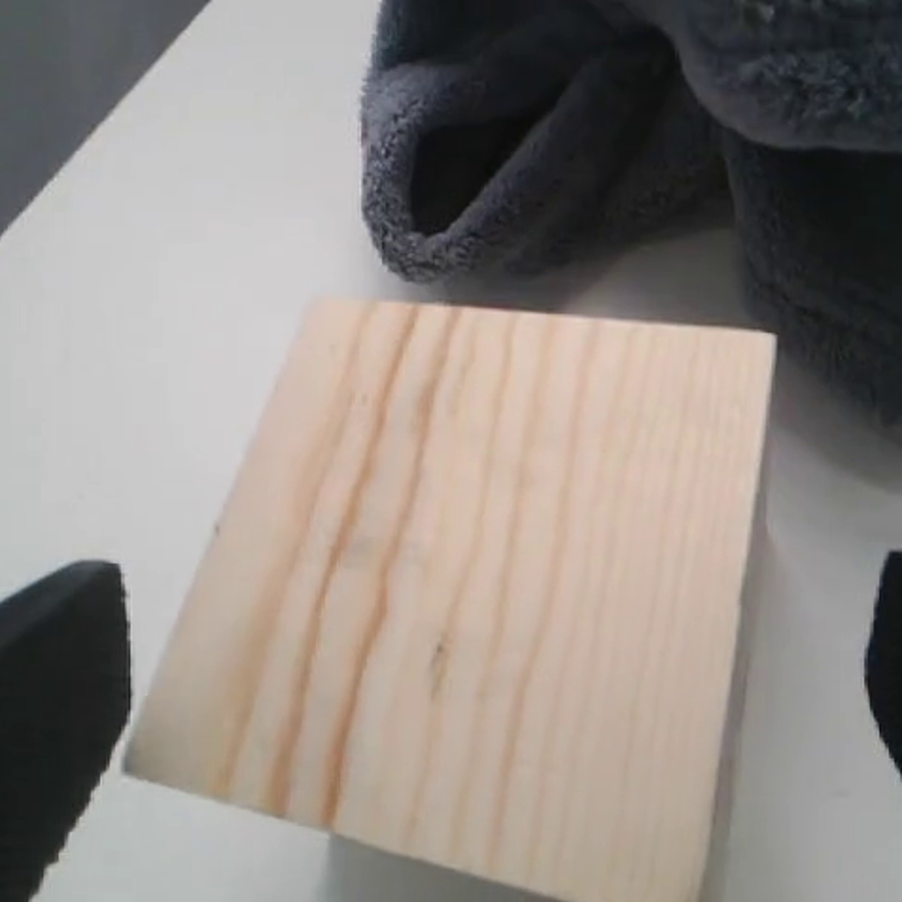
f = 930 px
How much should the hand move up or down, in its own frame, to line up with the wooden cube?
Answer:
Target offset 0.6 cm up.
In gripper-forward terms, how far away is the crumpled dark-grey towel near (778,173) from the tips?
Answer:
The crumpled dark-grey towel: 10.1 cm.
Do the fingers need to come up or go down in the wrist cam's view to aim at the crumpled dark-grey towel?
Answer:
It has to go up to point at the crumpled dark-grey towel.
Is the crumpled dark-grey towel located at the right of the gripper, in this picture?
Answer:
yes
How far is the wooden cube laterally from where the fingertips are?
Answer:
Close to 0.1 cm to the left.
